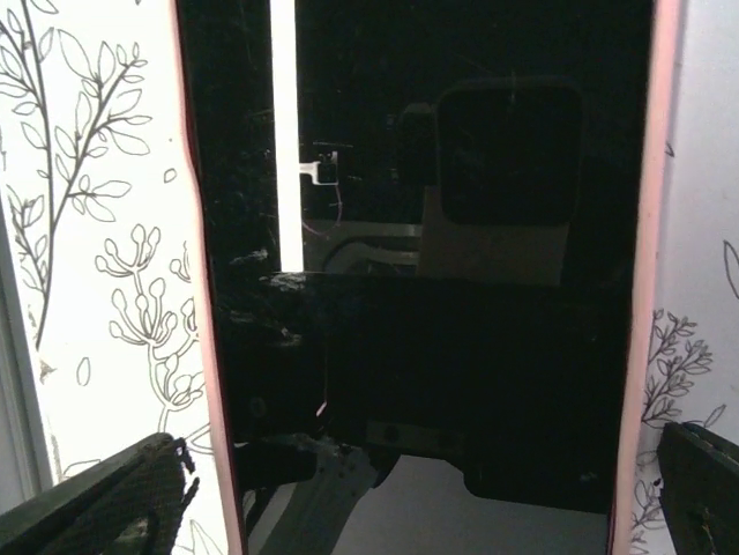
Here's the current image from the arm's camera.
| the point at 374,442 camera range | 10.0 cm |
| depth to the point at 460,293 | 9.0 cm |
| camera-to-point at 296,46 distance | 8.6 cm |
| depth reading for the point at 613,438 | 9.0 cm |
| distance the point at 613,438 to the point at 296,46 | 9.2 cm |
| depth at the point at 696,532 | 8.0 cm |
